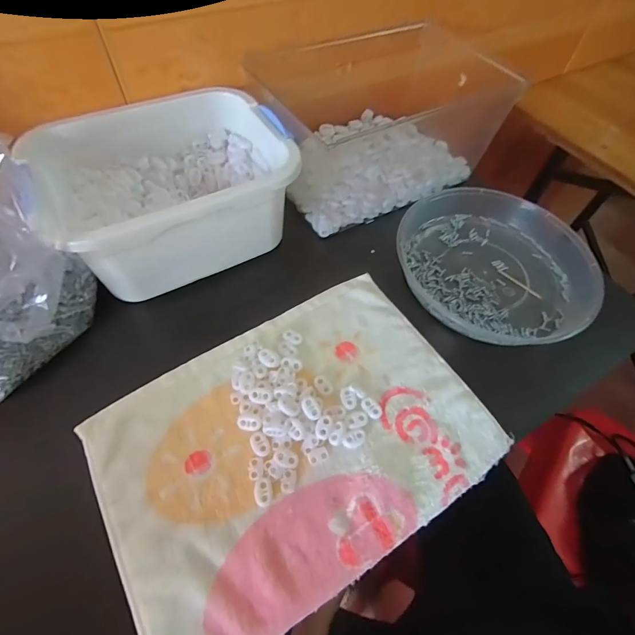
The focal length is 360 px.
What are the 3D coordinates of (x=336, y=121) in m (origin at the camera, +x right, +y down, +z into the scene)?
(0.030, -0.308, 0.571)

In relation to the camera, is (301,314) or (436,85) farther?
(436,85)

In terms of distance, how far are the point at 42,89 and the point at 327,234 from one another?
0.347 metres

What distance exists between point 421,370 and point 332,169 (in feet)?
1.057

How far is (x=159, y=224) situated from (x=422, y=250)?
312 millimetres

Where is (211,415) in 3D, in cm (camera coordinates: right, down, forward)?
(-9.9, 9.2, 34.2)

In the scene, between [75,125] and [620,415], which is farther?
[620,415]

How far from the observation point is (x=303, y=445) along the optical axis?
1.070ft

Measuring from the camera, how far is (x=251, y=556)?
0.281 meters

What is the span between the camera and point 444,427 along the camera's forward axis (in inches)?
13.58

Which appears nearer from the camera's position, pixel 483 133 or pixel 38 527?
pixel 38 527

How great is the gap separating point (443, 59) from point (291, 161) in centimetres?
32.6

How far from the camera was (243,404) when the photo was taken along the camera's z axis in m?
0.345

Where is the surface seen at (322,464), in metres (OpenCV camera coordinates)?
(0.004, 0.130, 0.321)

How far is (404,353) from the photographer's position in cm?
38.8

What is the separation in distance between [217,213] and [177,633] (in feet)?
1.127

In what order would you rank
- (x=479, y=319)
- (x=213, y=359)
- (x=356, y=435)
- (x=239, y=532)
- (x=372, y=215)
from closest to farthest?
(x=239, y=532) → (x=356, y=435) → (x=213, y=359) → (x=479, y=319) → (x=372, y=215)

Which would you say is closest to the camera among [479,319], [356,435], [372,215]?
[356,435]

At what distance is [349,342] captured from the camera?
39.1 cm

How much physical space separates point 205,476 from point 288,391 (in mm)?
101

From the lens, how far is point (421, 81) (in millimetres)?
545

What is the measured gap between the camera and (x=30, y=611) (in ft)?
1.162

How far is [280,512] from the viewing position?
30.0 centimetres
